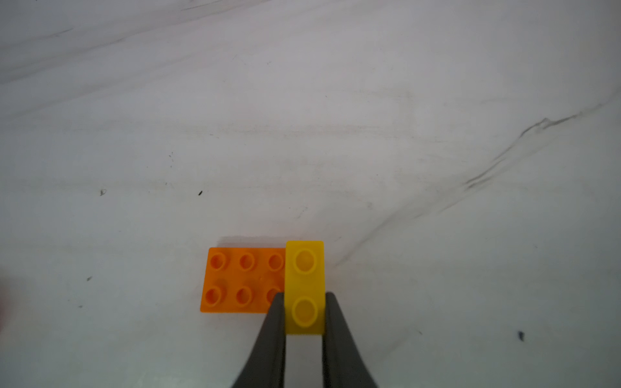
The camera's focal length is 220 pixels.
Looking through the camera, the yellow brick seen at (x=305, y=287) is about 0.082 metres away.
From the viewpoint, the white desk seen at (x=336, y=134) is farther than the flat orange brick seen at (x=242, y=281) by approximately 0.049 metres.
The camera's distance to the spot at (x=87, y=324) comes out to 0.118 metres.
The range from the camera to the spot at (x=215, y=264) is 0.117 metres.
